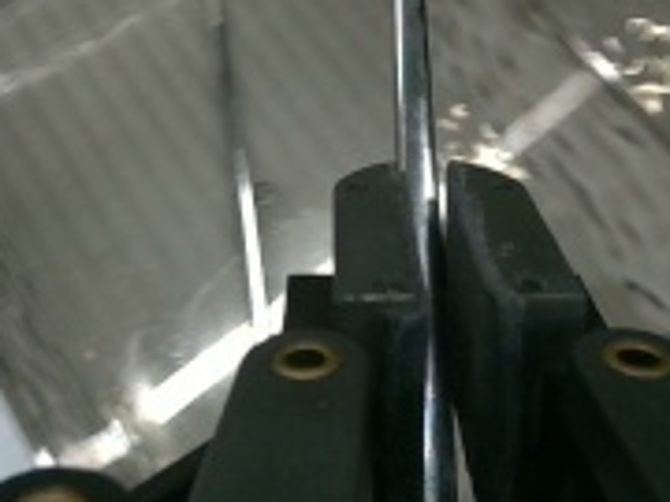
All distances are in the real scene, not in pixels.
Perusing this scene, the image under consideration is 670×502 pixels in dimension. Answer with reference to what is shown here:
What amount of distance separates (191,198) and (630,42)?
14.9cm

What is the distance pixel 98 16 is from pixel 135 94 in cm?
3.5

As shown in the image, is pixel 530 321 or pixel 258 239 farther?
pixel 258 239

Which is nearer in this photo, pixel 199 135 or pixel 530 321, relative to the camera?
pixel 530 321

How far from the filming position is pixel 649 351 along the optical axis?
0.230ft

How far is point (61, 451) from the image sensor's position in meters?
0.192

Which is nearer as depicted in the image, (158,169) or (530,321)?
(530,321)

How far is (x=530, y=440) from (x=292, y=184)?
0.625 feet

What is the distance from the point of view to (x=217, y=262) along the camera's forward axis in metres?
0.253

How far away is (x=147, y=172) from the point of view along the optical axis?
0.863 ft

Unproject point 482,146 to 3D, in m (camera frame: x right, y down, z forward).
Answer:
(0.048, -0.034, 0.261)

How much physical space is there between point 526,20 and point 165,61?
124 mm

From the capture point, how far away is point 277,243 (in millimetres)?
254

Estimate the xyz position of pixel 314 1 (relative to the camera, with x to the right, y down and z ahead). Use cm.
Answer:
(-0.7, -8.9, 28.0)

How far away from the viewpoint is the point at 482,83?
250mm

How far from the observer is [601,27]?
258 millimetres

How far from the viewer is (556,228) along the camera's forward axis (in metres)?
0.255

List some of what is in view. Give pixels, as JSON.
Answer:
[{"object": "knife", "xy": [411, 9]}]
